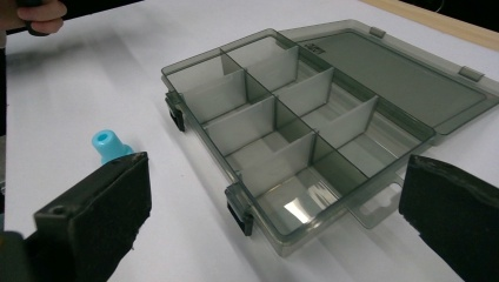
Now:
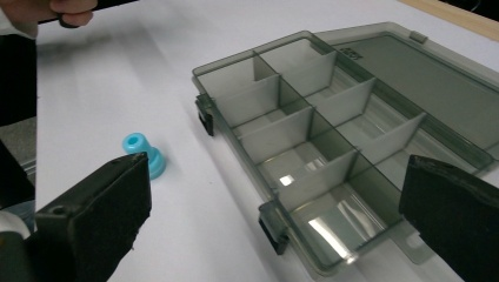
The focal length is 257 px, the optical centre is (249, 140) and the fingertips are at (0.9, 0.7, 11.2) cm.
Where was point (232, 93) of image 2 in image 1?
[199, 88]
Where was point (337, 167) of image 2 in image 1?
[298, 149]
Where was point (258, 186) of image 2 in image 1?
[225, 172]
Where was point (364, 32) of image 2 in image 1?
[327, 29]
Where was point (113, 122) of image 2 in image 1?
[86, 125]
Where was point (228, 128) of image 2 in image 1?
[197, 122]
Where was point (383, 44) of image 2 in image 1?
[345, 39]
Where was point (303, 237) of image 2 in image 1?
[263, 213]
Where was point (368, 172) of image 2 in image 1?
[331, 155]
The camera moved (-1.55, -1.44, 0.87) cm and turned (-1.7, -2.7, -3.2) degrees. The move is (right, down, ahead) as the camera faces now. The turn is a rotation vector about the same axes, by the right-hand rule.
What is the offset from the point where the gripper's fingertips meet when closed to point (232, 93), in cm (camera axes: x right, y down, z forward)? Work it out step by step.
In image 1: (199, 88)
Lens distortion: small
Without the rotation = (199, 88) rotated by (1.7, 2.7, 3.2) degrees = (214, 78)
Disparity in x = 214 − 232 = -18 px
Pixels from centre = 214 − 249 = -35 px
Depth = (focal length × move right − pixels from centre × move ahead) ÷ disparity = (257 × (-1.55) − (-35) × 0.87) ÷ (-18) = (-398.35 − (-30.45)) ÷ (-18) = -367.9 ÷ (-18) = 20.4 cm
Right of the camera = (x − centre x) × depth ÷ focal length = (232 − 249) × 20.4 ÷ 257 = -1.3 cm
Down from the camera = (y − centre y) × depth ÷ focal length = (93 − 140) × 20.4 ÷ 257 = -3.7 cm
Offset = (right, down, depth) − fingertips = (-1.3, -3.7, 20.4) − (0.9, 0.7, 11.2) = (-2.2, -4.4, 9.2) cm
Between the fingers? no
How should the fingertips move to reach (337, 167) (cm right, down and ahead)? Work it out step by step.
In image 1: (298, 149)
Lens distortion: small
Without the rotation = (298, 149) rotated by (1.7, 2.7, 3.2) degrees = (310, 145)
Disparity in x = 310 − 337 = -27 px
Pixels from centre = 310 − 249 = 61 px
Depth = (focal length × move right − pixels from centre × move ahead) ÷ disparity = (257 × (-1.55) − 61 × 0.87) ÷ (-27) = (-398.35 − 53.07) ÷ (-27) = -451.42 ÷ (-27) = 16.7 cm
Right of the camera = (x − centre x) × depth ÷ focal length = (337 − 249) × 16.7 ÷ 257 = 5.7 cm
Down from the camera = (y − centre y) × depth ÷ focal length = (167 − 140) × 16.7 ÷ 257 = 1.8 cm
Offset = (right, down, depth) − fingertips = (5.7, 1.8, 16.7) − (0.9, 0.7, 11.2) = (4.8, 1.1, 5.5) cm
Between the fingers? no
